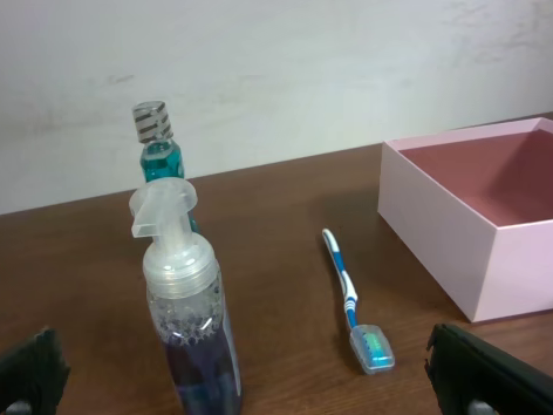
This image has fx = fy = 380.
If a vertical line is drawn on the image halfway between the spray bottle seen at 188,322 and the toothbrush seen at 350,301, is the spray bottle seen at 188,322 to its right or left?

Left

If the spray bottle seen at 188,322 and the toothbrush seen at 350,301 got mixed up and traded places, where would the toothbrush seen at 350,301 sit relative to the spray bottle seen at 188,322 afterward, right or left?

Left

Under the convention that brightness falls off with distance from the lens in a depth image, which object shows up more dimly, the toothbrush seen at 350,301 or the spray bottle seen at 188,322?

The toothbrush

